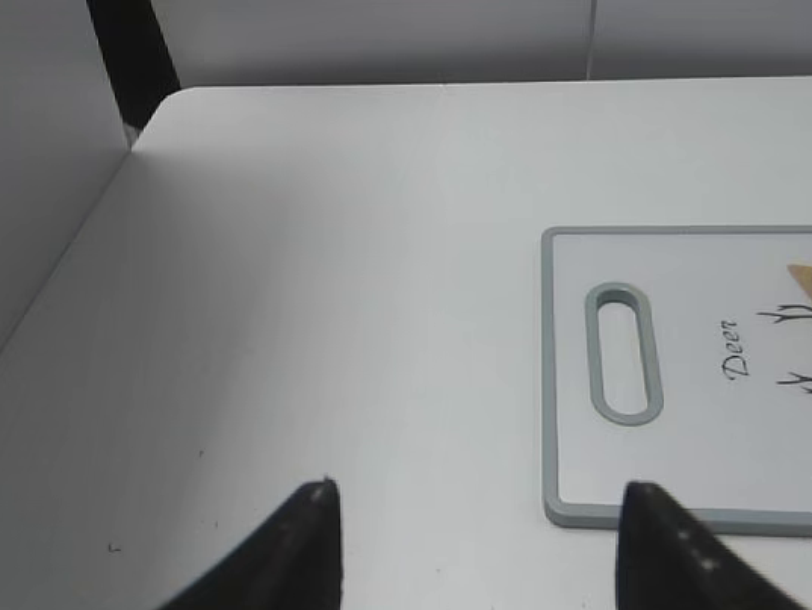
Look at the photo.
1. With respect to the picture, does the grey handle head down or up to reach the board located at (781, 432)?
down
2. Using the board located at (781, 432) as the anchor, say whether the grey handle is right or left of it in the image.
left
3. Would a finger opening of 0.8 in be wide enough for the grey handle?
no
